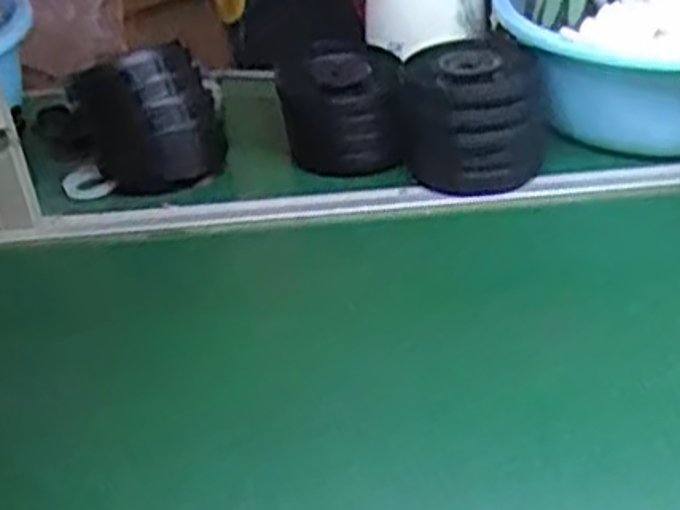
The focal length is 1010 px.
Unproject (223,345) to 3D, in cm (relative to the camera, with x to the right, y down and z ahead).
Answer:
(-9.6, 7.5, 83.5)

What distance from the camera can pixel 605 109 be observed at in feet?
3.063

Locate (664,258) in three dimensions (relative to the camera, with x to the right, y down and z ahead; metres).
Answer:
(0.277, 0.004, 0.856)

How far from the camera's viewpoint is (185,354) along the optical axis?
2.765ft

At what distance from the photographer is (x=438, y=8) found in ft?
3.585

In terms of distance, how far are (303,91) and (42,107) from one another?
0.256 metres

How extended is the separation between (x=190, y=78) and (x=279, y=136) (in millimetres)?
98

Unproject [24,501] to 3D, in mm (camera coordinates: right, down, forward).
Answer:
(-258, 201, 821)

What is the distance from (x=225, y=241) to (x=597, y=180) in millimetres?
340

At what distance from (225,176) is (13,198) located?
194 mm

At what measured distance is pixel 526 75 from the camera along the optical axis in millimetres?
936

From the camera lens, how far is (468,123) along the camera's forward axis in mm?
937

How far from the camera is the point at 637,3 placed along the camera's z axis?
3.234 ft

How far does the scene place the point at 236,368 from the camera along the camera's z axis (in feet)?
2.702

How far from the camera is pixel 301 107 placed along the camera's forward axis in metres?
0.972

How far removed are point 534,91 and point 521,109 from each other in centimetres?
2.0

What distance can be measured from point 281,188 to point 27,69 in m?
0.471

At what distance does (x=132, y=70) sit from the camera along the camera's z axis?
92.3cm
